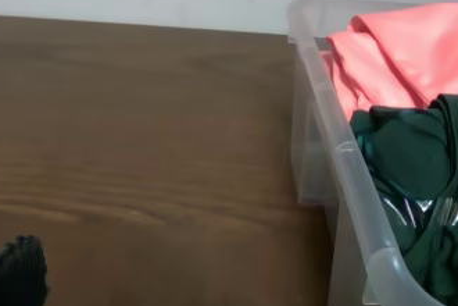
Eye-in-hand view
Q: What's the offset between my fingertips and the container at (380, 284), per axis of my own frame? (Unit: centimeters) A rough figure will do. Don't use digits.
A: Four centimetres right / four centimetres down / three centimetres forward.
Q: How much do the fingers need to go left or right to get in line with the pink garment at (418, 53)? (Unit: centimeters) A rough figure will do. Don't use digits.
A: Eleven centimetres right.
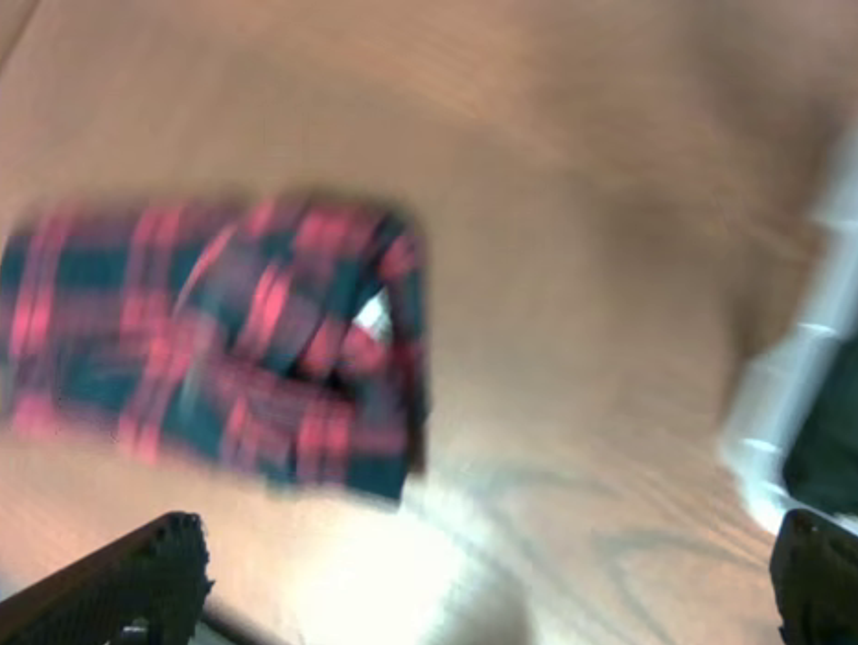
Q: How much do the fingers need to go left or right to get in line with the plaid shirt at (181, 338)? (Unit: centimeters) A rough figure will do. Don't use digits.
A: Nineteen centimetres left.
